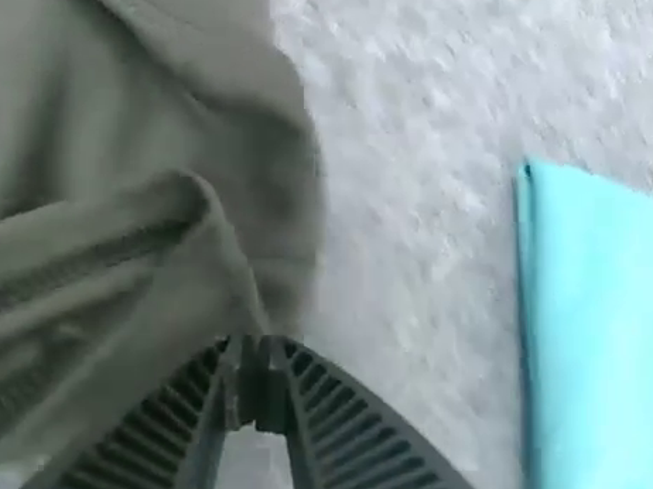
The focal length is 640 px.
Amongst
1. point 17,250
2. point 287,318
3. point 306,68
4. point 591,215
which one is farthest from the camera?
point 591,215

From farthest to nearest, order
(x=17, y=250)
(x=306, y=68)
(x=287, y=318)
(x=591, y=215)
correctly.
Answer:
1. (x=591, y=215)
2. (x=306, y=68)
3. (x=287, y=318)
4. (x=17, y=250)

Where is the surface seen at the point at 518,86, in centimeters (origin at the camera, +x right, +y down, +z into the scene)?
(7.6, -6.2, 25.5)

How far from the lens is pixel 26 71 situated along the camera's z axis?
0.14 metres

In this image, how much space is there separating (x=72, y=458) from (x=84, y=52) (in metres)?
0.10

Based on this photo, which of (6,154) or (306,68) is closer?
(6,154)

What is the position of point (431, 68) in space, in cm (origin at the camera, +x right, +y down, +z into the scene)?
(3.7, -6.3, 22.8)

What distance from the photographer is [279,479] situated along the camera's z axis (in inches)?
6.74

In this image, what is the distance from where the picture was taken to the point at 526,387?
23.2 cm

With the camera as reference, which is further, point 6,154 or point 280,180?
point 280,180

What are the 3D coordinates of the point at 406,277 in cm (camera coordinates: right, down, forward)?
(2.6, 1.1, 20.8)

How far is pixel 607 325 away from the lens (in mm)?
230

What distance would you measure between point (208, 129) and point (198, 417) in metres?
0.08

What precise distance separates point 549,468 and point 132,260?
0.15 m

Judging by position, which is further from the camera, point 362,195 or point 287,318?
point 362,195

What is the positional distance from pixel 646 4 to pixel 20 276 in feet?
1.06

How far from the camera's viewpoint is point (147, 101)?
0.497 ft

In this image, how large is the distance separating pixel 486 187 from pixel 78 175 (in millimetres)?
150

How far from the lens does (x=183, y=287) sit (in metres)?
0.14

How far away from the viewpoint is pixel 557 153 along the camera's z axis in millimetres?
264

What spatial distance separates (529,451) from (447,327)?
0.06 metres

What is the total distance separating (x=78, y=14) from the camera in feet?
0.50

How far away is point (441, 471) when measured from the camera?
9.2cm
